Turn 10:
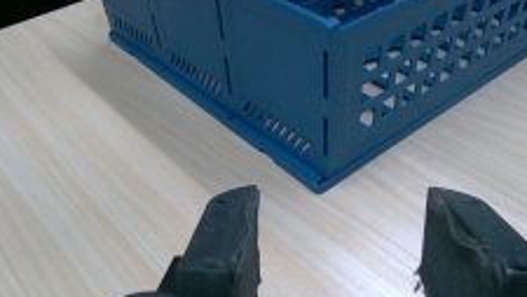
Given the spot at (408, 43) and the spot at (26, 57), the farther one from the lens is the spot at (26, 57).
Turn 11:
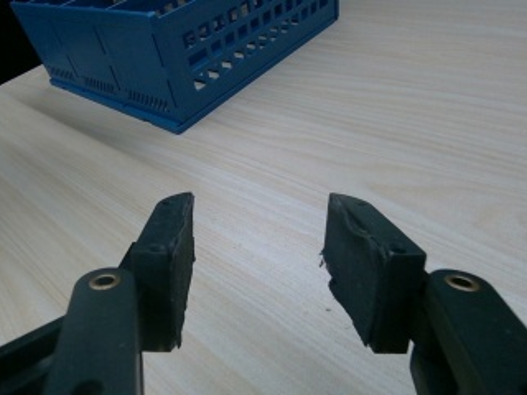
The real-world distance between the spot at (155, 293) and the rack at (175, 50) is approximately 9.4 inches.
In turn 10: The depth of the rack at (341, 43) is 8.9 inches.
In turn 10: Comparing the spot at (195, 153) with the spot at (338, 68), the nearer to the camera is the spot at (338, 68).
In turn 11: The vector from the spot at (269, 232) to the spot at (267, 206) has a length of 0.8 inches.
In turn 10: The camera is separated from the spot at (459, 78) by 12.4 inches.
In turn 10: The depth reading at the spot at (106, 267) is 9.7 inches.
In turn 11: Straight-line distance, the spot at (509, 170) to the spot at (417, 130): 2.4 inches.
